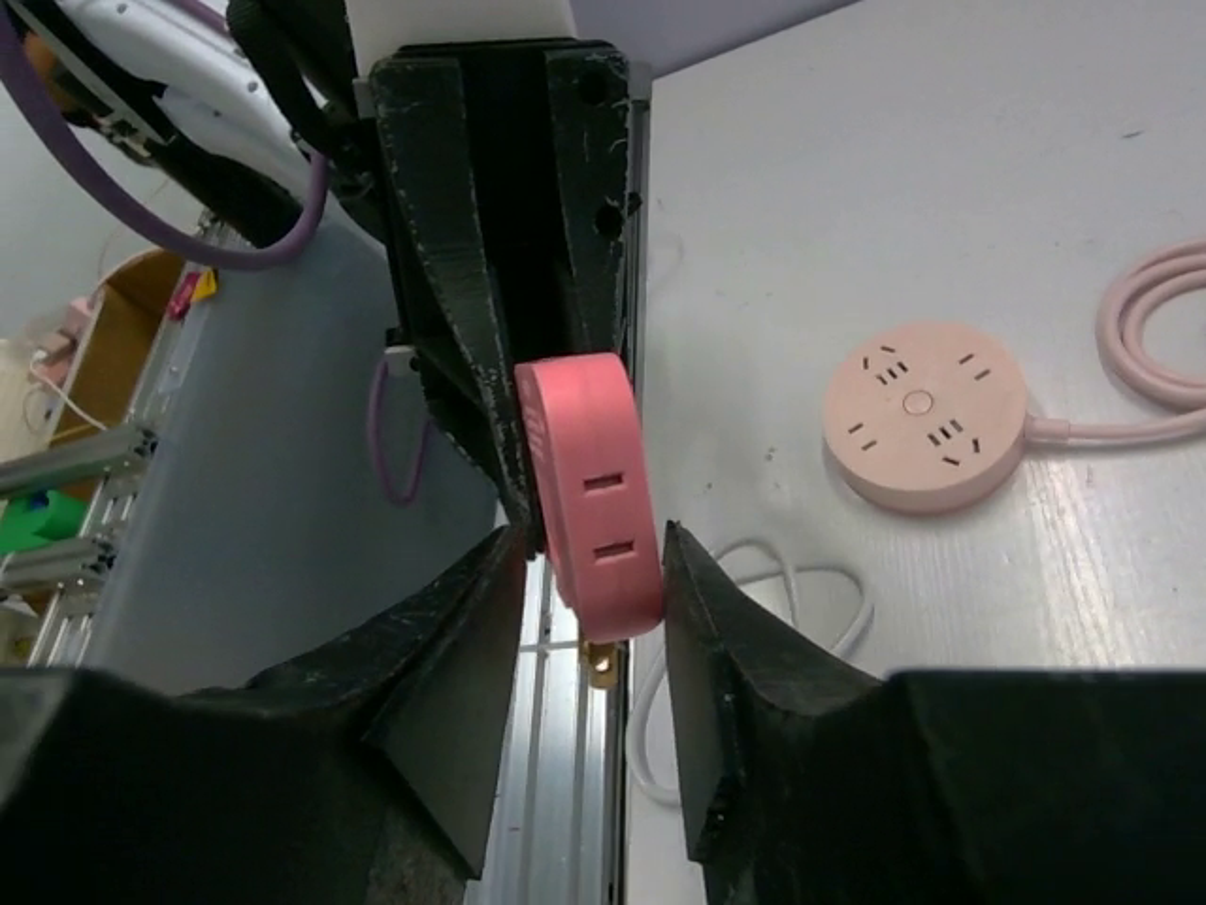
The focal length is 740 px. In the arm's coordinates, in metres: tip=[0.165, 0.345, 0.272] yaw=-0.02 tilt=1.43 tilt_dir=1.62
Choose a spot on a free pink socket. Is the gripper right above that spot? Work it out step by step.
Free pink socket: at (579, 406)
Where the gripper would land: (591, 540)
Offset right in the image ≈ 0.010 m
Offset up in the image ≈ 0.014 m
Image right, in the arm's axes = (cos(yaw), sin(yaw)) = (cos(-0.02), sin(-0.02)) = (1.000, -0.020)
Image up, in the arm's axes = (-sin(yaw), cos(yaw)) = (0.020, 1.000)
Move = offset right × image right + offset up × image up = 0.010 × (1.000, -0.020) + 0.014 × (0.020, 1.000) = (0.010, 0.014) m
Target = tip + move = (0.165, 0.345) + (0.010, 0.014) = (0.175, 0.359) m
Length of the move = √(0.010² + 0.014²) = 0.017 m
Lined up (within 0.02 m)? 0.017 < 0.02, so yes
